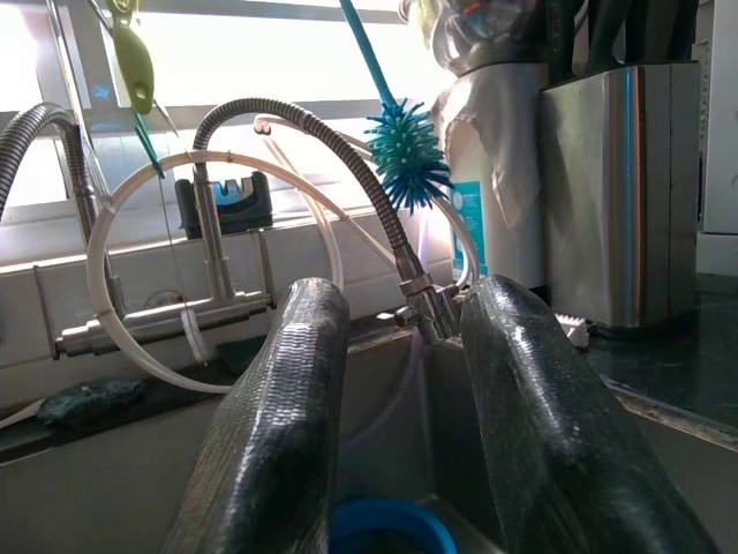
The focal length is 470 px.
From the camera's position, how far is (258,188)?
47.8cm

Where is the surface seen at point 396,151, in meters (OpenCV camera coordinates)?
(0.017, -0.099, 0.353)

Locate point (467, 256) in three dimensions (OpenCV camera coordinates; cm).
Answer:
(8.2, -1.9, 39.8)

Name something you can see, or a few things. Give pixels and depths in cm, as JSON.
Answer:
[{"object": "coiled tap", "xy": [347, 151], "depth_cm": 34.5}]

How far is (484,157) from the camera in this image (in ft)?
1.50

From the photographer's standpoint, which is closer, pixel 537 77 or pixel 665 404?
pixel 665 404

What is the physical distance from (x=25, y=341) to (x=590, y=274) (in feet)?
1.61

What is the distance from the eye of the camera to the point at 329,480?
6.3 centimetres

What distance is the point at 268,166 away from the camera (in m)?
0.41

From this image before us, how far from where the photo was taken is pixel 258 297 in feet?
1.43

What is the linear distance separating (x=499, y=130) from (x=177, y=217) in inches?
12.87

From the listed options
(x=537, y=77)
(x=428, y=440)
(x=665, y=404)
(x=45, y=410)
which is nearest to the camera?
(x=665, y=404)

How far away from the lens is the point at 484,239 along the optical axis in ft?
1.57

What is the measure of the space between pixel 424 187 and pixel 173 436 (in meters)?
0.30

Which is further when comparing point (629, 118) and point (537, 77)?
point (537, 77)

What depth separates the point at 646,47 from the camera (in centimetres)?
40.5

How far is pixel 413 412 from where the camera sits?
519mm

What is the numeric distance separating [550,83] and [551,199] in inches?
4.19
